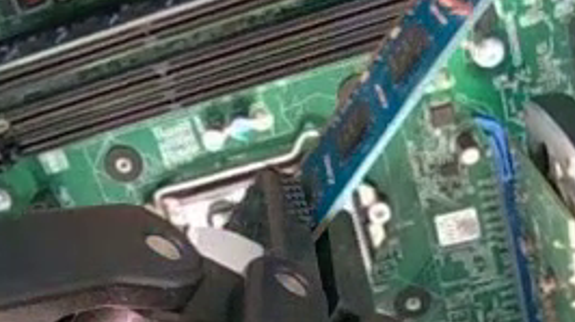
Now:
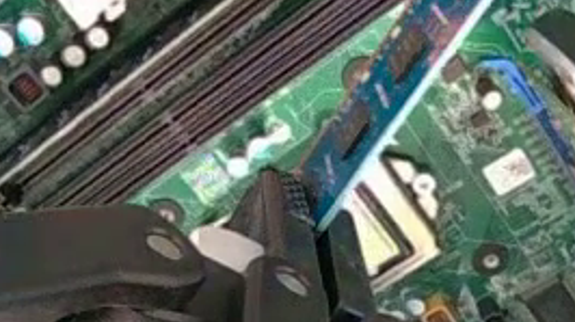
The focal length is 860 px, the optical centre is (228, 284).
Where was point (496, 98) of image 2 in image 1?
[474, 155]
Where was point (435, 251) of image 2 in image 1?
hidden
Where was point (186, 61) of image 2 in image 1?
[199, 21]
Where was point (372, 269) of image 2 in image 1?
hidden
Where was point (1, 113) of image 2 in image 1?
out of view
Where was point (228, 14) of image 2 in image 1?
out of view
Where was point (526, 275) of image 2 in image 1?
out of view
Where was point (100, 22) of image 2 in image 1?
out of view
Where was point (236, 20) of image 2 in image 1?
out of view
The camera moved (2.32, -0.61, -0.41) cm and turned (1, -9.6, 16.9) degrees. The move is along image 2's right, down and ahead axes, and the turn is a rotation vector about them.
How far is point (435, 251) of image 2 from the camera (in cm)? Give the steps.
Match in image 1: hidden, so can't triangulate
Estimated depth ≈ 27.2 cm
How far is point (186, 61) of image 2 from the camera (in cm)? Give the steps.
Match in image 1: (199, 21)
Lens distortion: small
With the camera's turn undone = (199, 21) rotated by (-1, 9.6, -16.9) degrees = (268, 36)
Disparity in x = 268 - 186 = 82 px
Pixels from centre = 268 - 228 = 40 px
Depth = (focal length · move right - pixels from centre · move ahead) / disparity = (860 · 2.32 - 40 · (-0.41)) / 82 = (1995.2 - (-16.4)) / 82 = 2011.6 / 82 = 24.5 cm
